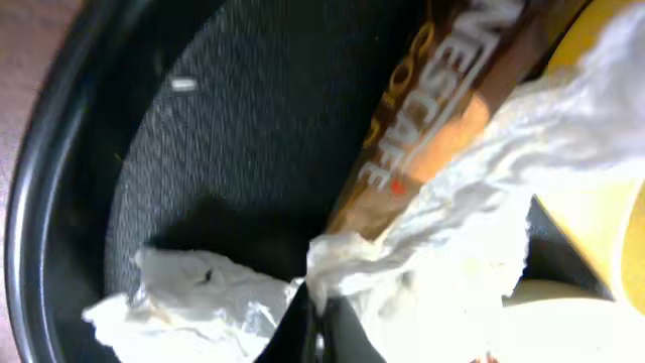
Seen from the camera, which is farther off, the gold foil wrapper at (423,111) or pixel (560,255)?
pixel (560,255)

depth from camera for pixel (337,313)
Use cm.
7.4

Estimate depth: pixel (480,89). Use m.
0.084

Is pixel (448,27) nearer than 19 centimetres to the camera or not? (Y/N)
Y.

